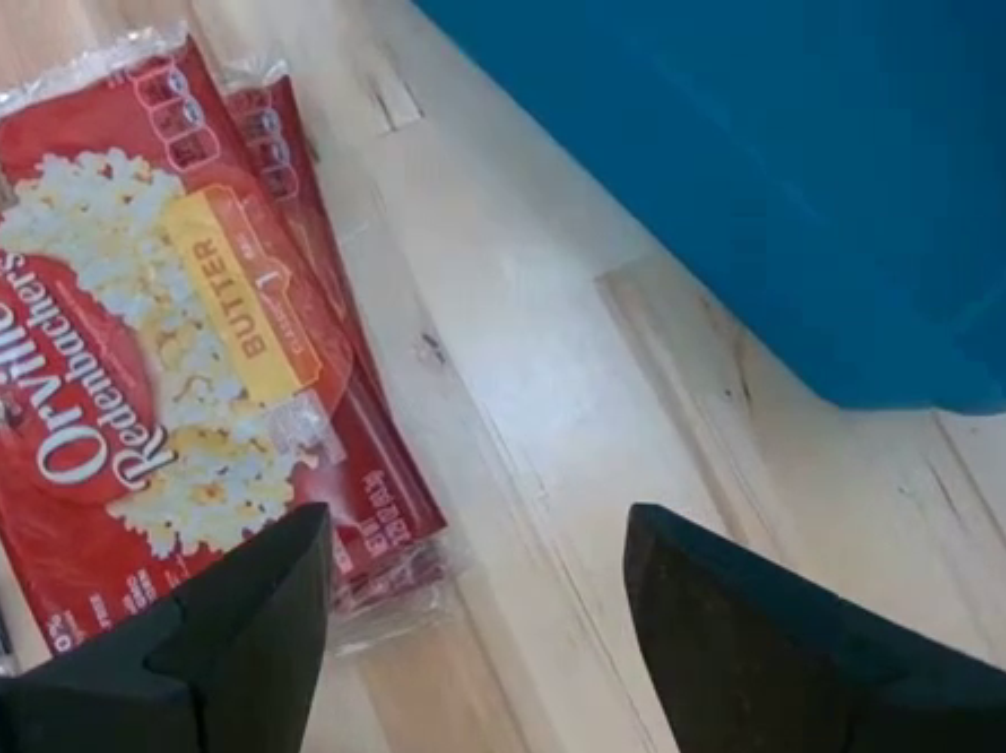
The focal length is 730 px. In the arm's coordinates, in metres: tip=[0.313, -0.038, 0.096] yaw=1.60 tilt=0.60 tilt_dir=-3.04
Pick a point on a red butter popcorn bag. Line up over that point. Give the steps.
Red butter popcorn bag: pixel (161, 396)
Spot straight below the gripper: (468, 559)
Gap right in the image ~ -0.080 m
Gap up in the image ~ 0.040 m
Image right, in the arm's axes = (cos(yaw), sin(yaw)) = (cos(1.60), sin(1.60)) = (-0.029, 1.000)
Image up, in the arm's axes = (-sin(yaw), cos(yaw)) = (-1.000, -0.029)
Move = gap right * image right + gap up * image up = -0.080 * (-0.029, 1.000) + 0.040 * (-1.000, -0.029) = (-0.038, -0.081) m
Target = tip + move = (0.313, -0.038) + (-0.038, -0.081) = (0.275, -0.119) m
Distance to move = sqrt((-0.038)**2 + (-0.081)**2) = 0.089 m
Lined up before moving (within 0.02 m)? 0.089 >= 0.02, so no
